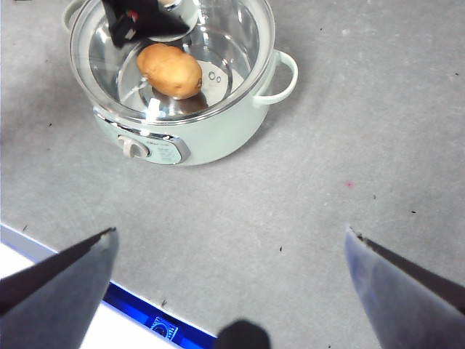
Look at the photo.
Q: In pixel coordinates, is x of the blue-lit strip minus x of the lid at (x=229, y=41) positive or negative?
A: negative
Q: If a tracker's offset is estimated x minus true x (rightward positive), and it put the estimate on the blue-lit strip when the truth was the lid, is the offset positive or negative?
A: negative
